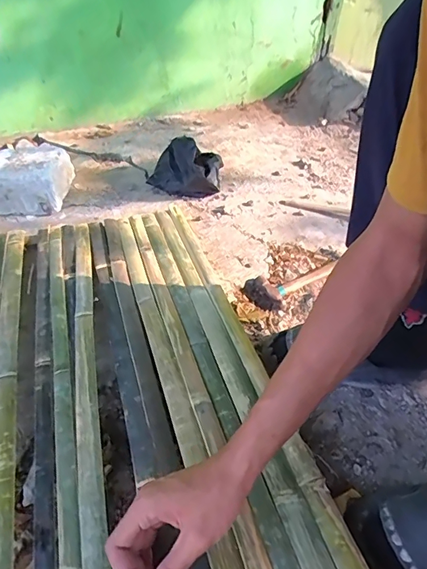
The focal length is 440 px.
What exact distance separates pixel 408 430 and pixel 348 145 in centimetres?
103.6

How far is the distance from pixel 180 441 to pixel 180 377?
0.344ft

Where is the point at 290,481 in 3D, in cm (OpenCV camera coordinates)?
(8.9, 22.7, 50.2)

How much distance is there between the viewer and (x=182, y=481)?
1.310 ft

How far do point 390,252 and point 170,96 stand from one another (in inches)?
51.18

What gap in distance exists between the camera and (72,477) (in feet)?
1.63

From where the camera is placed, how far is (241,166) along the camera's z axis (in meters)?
1.29

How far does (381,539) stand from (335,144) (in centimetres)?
121.3

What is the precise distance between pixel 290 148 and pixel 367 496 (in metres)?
1.10

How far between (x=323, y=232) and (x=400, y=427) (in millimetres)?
521

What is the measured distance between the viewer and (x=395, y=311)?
1.456 feet

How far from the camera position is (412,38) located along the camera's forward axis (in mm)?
493

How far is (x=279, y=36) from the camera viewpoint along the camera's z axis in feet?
4.96

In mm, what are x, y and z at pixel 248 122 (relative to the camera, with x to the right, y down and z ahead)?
(122, -558, 1505)

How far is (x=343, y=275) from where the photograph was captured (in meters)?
0.45

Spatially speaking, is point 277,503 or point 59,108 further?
point 59,108

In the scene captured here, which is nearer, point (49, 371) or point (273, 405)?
point (273, 405)

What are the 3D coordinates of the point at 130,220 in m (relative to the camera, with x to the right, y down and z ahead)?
(-0.191, -0.149, 1.011)

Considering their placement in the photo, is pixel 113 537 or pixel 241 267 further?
pixel 241 267

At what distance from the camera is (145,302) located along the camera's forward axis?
2.477 feet

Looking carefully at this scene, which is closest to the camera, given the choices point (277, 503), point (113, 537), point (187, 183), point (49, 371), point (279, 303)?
point (113, 537)

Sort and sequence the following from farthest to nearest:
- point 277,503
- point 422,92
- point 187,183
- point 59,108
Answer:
point 59,108, point 187,183, point 277,503, point 422,92

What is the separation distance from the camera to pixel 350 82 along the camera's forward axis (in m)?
1.51
